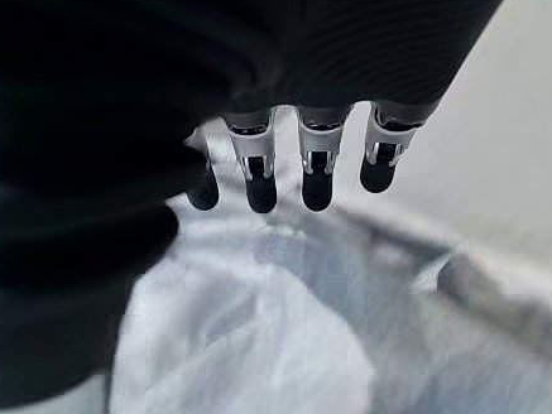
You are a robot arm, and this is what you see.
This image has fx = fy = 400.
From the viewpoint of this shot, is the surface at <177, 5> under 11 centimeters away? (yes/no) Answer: yes
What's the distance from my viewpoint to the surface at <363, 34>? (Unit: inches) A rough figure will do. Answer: 3 inches
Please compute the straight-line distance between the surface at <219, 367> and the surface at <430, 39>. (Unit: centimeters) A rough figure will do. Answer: 13 centimeters
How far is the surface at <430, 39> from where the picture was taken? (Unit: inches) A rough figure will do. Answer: 3 inches
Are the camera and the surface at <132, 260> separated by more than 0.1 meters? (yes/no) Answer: no
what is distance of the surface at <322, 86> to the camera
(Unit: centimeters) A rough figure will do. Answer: 9 centimeters
